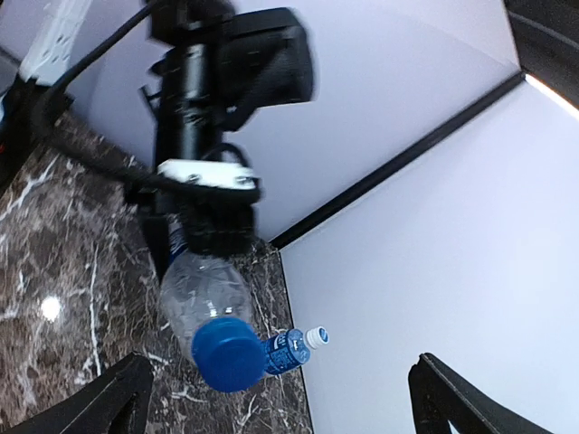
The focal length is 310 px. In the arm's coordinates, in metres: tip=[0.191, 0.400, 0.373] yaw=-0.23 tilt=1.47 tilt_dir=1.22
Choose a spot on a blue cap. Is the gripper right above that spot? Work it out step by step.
Blue cap: at (228, 354)
Where the gripper would land: (43, 429)
Gap right in the picture ≈ -0.004 m
Gap up in the picture ≈ 0.016 m
Picture right, in the arm's axes = (cos(yaw), sin(yaw)) = (cos(-0.23), sin(-0.23)) = (0.974, -0.228)
Picture up, in the arm's axes = (-sin(yaw), cos(yaw)) = (0.228, 0.974)
Move = gap right · picture right + gap up · picture up = -0.004 · (0.974, -0.228) + 0.016 · (0.228, 0.974) = (0.000, 0.016) m
New position = tip + move = (0.191, 0.400) + (0.000, 0.016) = (0.191, 0.416) m
Length of the move = √(0.000² + 0.016²) = 0.016 m
Lined up (within 0.02 m)? 0.016 < 0.02, so yes
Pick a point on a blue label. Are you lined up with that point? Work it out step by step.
Blue label: at (280, 361)
Where the gripper would land: (43, 429)
Gap right in the picture ≈ 0.263 m
Gap up in the picture ≈ 0.197 m
Picture right, in the arm's axes = (cos(yaw), sin(yaw)) = (cos(-0.23), sin(-0.23)) = (0.974, -0.228)
Picture up, in the arm's axes = (-sin(yaw), cos(yaw)) = (0.228, 0.974)
Move = gap right · picture right + gap up · picture up = 0.263 · (0.974, -0.228) + 0.197 · (0.228, 0.974) = (0.301, 0.132) m
New position = tip + move = (0.191, 0.400) + (0.301, 0.132) = (0.492, 0.532) m
Length of the move = √(0.301² + 0.132²) = 0.329 m
Lined up (within 0.02 m)? 0.329 ≥ 0.02, so no
